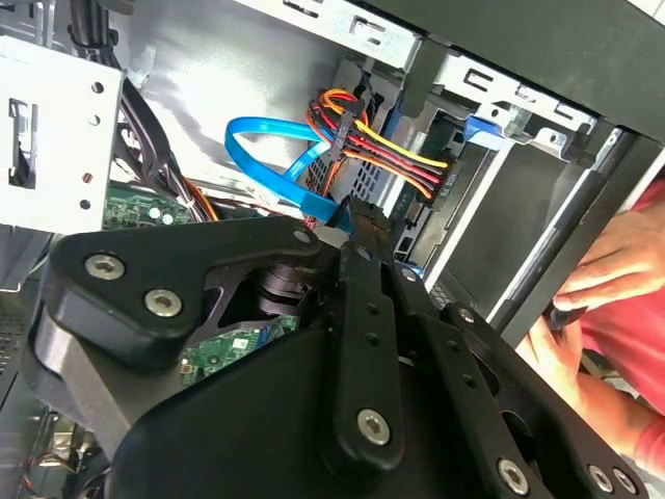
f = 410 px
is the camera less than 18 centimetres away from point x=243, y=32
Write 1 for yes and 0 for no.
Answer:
0
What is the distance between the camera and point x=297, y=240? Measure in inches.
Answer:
4.4 inches
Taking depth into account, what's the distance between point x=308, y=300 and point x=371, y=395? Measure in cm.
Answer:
4.7 centimetres
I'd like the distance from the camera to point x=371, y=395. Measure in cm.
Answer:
6.8 centimetres
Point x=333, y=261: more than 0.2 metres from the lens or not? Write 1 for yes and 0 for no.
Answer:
0
